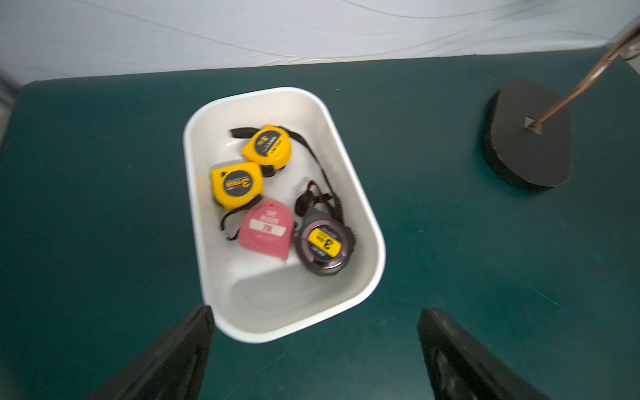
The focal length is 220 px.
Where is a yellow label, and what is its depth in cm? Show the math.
Pixel: (321, 239)
Edges: (311, 232), (339, 251)
Apparent size = √((339 − 311)² + (251 − 232)²) = 34 px
Physical size ≈ 3.5 cm
Depth = focal length × physical size ÷ apparent size = 220 × 3.5 ÷ 34 = 22.6 cm
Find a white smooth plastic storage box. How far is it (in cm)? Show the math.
Pixel: (265, 297)
Edges: (225, 98), (315, 323)
Apparent size = √((315 − 225)² + (323 − 98)²) = 242 px
Physical size ≈ 24.7 cm
Depth = focal length × physical size ÷ apparent size = 220 × 24.7 ÷ 242 = 22.5 cm
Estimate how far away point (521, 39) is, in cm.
45.8
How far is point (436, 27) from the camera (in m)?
0.40
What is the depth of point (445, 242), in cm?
28.2
